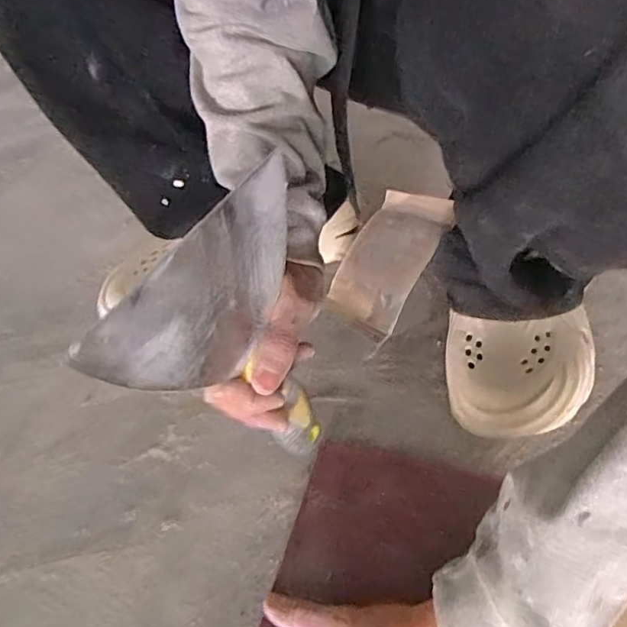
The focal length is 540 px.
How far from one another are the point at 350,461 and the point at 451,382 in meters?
0.099

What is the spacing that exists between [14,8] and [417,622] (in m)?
0.474

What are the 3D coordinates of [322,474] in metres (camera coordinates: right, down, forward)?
(0.009, 0.123, 0.406)

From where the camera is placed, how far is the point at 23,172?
28.47 inches

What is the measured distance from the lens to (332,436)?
1.391ft

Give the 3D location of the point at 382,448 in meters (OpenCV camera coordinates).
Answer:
(0.057, 0.107, 0.418)

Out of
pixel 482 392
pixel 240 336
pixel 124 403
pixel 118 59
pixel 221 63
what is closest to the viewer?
pixel 240 336

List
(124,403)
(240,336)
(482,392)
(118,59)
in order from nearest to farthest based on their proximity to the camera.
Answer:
1. (240,336)
2. (482,392)
3. (118,59)
4. (124,403)

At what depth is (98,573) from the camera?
38.6cm

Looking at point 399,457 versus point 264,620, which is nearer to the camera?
point 264,620

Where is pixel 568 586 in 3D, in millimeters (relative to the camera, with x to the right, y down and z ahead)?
(110, 117, 217)

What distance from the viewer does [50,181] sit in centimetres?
69.7

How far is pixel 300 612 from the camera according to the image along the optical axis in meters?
0.331

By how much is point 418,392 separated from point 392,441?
1.95 inches

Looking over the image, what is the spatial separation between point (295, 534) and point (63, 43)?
0.386 m

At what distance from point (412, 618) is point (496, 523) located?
0.290 ft

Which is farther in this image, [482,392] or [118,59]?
[118,59]

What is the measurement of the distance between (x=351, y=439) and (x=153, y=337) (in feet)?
0.722

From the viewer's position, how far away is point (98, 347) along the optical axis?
0.229 m

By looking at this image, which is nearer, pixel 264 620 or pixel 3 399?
pixel 264 620

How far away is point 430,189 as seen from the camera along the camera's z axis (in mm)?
634

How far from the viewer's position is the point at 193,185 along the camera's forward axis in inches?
17.85

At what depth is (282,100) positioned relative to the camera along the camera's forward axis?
33.9 centimetres
